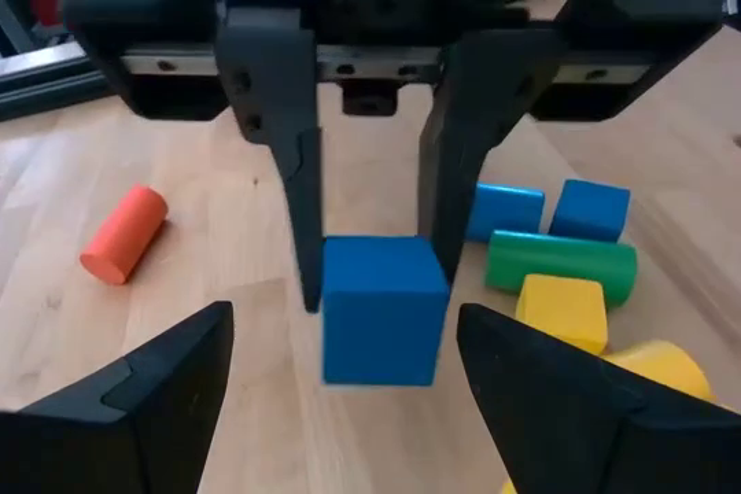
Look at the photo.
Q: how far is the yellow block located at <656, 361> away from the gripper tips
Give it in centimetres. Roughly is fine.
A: That's about 13 cm.
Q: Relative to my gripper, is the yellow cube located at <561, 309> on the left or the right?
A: Right, judging by the image.
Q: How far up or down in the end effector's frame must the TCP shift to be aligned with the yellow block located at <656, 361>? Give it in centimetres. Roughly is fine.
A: Go 4 cm down.
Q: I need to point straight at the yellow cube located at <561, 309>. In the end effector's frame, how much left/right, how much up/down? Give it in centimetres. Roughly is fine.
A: Shift 9 cm right and 3 cm down.
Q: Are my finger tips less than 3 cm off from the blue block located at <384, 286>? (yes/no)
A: yes
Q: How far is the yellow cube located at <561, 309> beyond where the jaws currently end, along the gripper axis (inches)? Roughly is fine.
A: Estimated 3 in.
